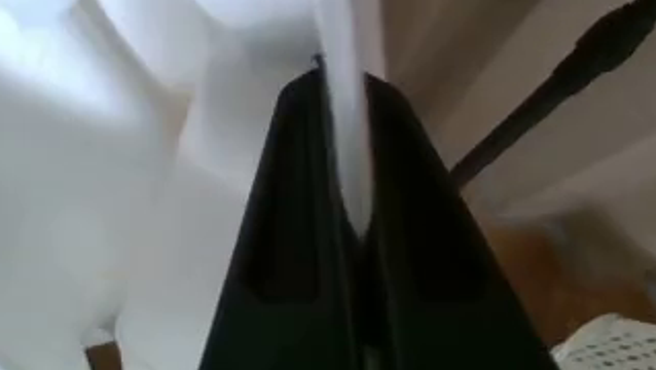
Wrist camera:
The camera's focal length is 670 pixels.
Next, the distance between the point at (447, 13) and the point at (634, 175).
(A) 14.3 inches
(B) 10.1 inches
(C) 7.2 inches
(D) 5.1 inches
A
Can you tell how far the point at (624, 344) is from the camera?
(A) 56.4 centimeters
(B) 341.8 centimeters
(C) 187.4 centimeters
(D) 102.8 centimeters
D
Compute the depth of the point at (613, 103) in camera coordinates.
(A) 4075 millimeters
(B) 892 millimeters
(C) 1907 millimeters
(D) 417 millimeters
B
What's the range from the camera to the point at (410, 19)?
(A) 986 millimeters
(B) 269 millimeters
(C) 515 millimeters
A
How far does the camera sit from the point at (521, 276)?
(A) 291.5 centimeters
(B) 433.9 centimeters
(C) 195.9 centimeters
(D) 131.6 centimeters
D
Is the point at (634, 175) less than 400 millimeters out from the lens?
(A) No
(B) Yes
A
